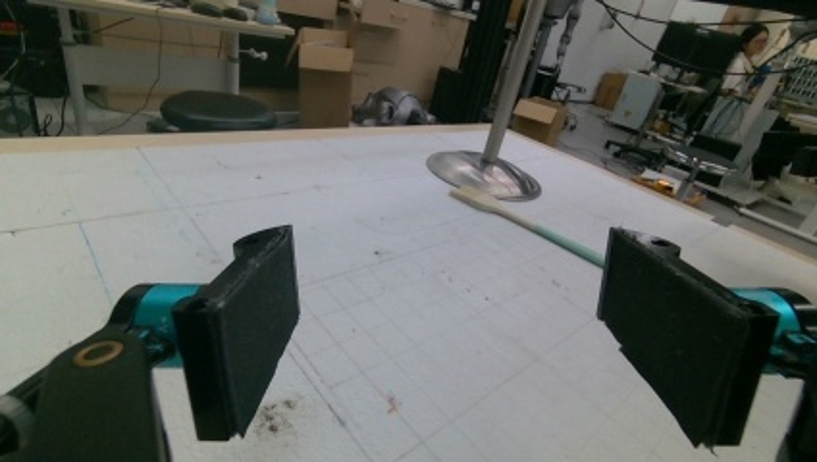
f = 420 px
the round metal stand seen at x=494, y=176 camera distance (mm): 519
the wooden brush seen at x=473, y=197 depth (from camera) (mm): 455
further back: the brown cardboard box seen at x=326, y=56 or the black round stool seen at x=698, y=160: brown cardboard box
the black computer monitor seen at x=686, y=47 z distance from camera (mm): 3066
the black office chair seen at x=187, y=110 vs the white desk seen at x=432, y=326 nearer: white desk
